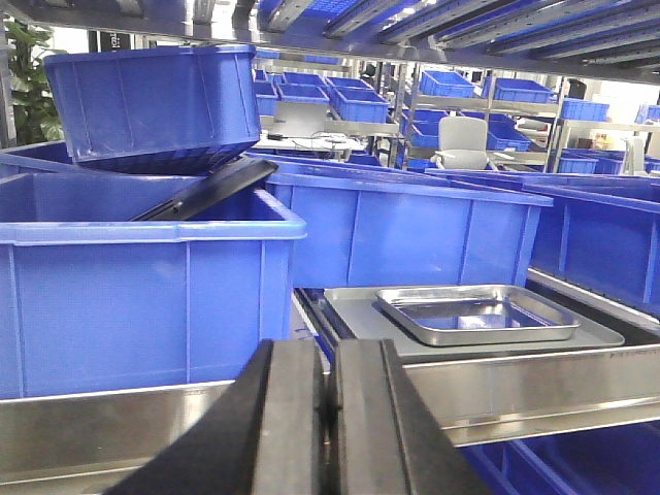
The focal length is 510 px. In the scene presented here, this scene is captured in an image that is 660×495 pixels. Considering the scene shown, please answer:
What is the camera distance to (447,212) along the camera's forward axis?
0.817m

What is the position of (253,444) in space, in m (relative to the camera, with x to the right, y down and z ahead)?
(-0.010, 0.035, 0.082)

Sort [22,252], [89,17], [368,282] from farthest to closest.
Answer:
1. [89,17]
2. [368,282]
3. [22,252]

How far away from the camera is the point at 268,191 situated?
2.438ft

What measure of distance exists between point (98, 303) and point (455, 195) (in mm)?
554

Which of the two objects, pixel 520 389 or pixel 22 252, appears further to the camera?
pixel 520 389

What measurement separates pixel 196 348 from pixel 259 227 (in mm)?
133

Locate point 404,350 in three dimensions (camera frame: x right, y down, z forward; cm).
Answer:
(10.6, 15.2, 61.4)

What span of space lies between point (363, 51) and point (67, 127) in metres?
0.753

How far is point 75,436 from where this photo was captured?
1.502 ft

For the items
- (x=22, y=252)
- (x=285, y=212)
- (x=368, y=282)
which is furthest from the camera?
(x=368, y=282)

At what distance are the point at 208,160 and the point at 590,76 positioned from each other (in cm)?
113.0

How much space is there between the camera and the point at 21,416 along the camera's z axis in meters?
0.442

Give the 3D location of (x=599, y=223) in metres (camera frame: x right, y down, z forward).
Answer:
(0.489, -0.001, 0.887)

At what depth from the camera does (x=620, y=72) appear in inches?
59.50

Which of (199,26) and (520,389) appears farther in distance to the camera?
(199,26)

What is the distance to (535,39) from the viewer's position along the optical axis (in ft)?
3.961

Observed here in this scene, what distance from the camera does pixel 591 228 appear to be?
90.6 cm

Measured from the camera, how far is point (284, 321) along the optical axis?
20.52 inches

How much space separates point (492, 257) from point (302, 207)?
1.124 feet

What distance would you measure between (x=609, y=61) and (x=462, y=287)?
1.006 m

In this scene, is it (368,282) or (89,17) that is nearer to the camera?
(368,282)

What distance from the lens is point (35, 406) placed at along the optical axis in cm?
44.4
